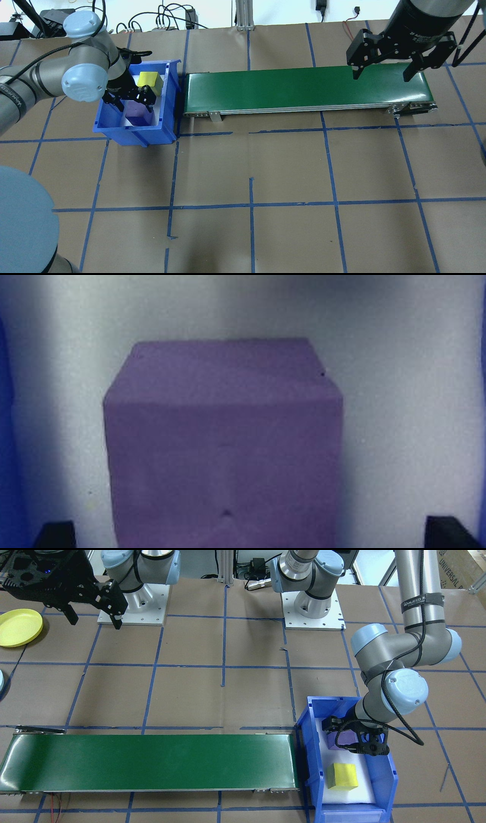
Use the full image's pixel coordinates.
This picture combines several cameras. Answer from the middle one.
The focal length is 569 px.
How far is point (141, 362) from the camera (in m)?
0.176
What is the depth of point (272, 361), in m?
0.175
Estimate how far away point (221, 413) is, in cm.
14.3
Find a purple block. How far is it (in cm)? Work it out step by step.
Pixel: (223, 468)
Opposite edges: (110, 474), (341, 468)
Apparent size = sqrt((341 - 110)^2 + (474 - 468)^2) = 231 px
Real size: about 5.9 cm
Depth = focal length * real size / apparent size = 569 * 5.9 / 231 = 14.5 cm
